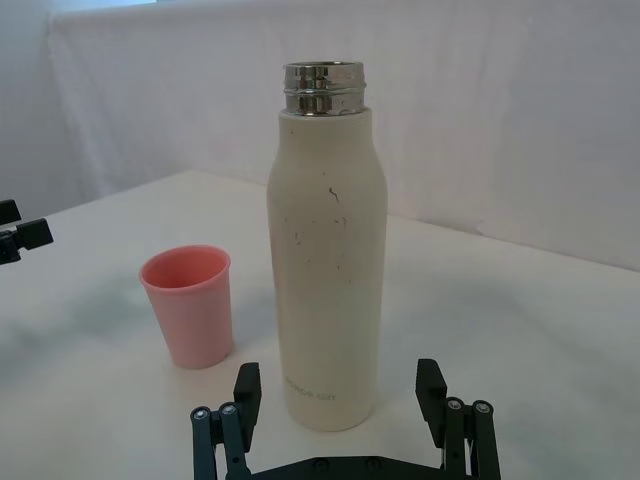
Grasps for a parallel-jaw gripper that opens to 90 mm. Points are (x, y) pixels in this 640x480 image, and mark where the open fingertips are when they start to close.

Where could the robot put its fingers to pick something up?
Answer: [[132, 309], [246, 283]]

